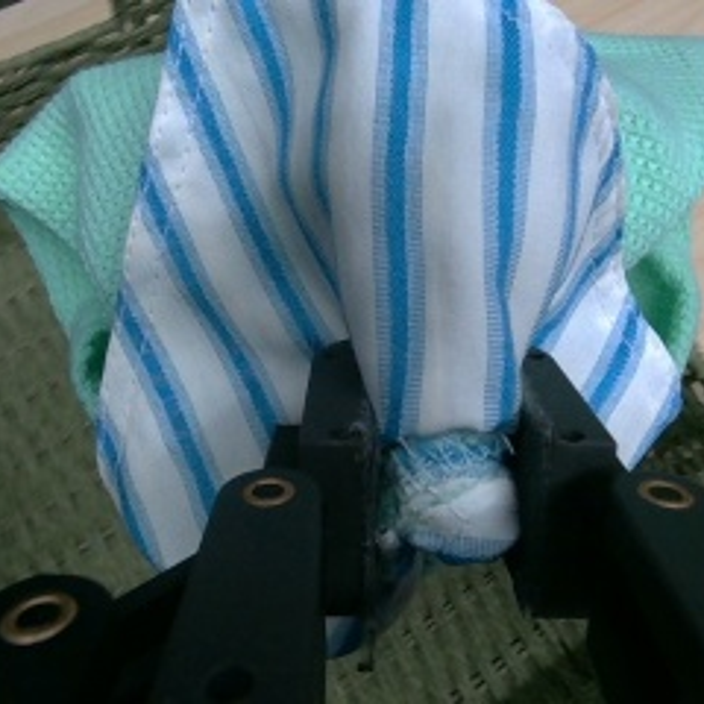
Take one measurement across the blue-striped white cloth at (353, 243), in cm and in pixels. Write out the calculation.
True size: about 8.4 cm
Edges: (122, 294), (624, 185)
Apparent size = sqrt((624 - 122)^2 + (294 - 185)^2) = 514 px
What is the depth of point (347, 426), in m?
0.079
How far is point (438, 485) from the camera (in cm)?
8.5
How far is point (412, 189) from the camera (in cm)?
8.1
